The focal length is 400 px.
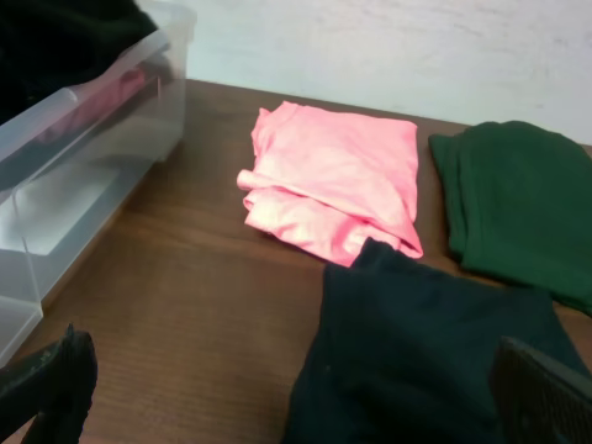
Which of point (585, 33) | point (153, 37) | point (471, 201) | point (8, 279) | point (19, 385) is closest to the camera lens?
point (19, 385)

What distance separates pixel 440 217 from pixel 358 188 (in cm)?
9.2

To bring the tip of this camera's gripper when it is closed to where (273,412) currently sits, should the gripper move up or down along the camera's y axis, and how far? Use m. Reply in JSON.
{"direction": "down", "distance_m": 0.077}

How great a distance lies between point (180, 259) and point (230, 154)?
0.546 feet

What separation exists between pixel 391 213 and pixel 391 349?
0.134 meters

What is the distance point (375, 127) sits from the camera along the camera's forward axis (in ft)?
1.604

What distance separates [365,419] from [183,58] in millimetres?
329

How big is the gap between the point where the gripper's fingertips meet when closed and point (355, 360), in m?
0.156

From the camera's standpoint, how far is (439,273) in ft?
1.018

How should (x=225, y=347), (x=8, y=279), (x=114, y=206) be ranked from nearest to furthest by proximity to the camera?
(x=8, y=279), (x=225, y=347), (x=114, y=206)

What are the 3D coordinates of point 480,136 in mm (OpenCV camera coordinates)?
(206, -96, 447)

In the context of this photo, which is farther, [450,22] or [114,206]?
[450,22]

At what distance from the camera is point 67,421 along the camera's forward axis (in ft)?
0.277

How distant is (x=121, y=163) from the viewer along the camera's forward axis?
322 mm

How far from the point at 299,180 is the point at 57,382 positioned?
313 millimetres

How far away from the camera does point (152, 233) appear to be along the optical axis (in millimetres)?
336

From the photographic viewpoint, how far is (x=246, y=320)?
0.924ft

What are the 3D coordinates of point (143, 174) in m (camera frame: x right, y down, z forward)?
(-0.143, -0.044, 0.373)

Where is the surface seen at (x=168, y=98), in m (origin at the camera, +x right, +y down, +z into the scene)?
(-0.116, -0.113, 0.362)

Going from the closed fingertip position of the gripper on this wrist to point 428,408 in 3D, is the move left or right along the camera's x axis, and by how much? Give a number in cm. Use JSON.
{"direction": "right", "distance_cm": 7.3}

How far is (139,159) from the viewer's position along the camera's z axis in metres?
0.352

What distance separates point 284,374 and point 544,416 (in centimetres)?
19.4

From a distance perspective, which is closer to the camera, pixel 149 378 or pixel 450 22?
pixel 149 378

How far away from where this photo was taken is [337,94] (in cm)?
59.5

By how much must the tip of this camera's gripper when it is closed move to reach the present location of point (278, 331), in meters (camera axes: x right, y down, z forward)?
(-0.011, 0.041, 0.183)

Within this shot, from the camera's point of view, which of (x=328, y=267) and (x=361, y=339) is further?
(x=328, y=267)

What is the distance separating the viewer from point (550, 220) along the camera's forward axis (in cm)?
35.2
